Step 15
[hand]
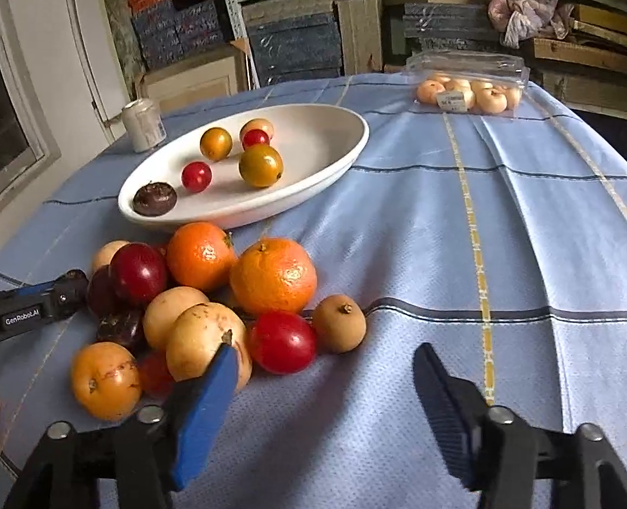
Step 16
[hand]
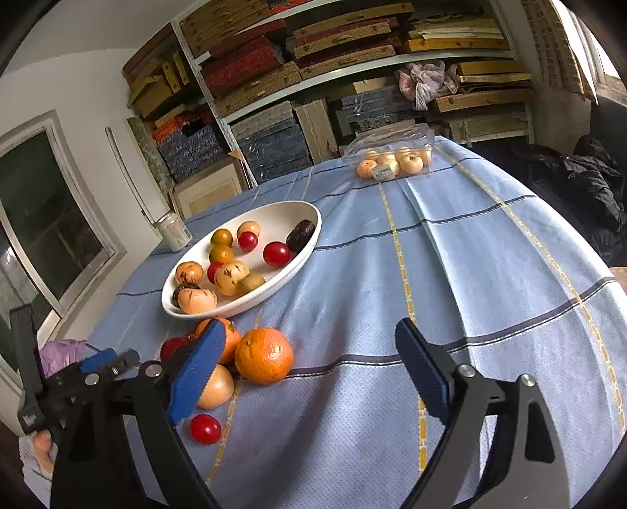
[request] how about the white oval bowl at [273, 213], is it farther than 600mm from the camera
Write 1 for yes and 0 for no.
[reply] 0
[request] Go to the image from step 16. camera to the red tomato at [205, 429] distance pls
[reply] ~138mm
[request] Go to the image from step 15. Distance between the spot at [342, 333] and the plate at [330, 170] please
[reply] ~126mm
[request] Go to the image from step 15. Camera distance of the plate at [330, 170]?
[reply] ~232mm
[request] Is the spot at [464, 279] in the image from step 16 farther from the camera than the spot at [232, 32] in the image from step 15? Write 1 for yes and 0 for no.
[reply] 0
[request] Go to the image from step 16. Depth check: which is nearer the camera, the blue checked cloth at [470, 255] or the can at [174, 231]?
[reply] the blue checked cloth
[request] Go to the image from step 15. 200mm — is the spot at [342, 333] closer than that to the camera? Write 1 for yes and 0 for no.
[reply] 1
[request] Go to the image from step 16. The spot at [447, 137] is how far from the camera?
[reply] ~1052mm
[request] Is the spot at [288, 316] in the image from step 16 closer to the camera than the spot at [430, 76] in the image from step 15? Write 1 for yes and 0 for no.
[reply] 1
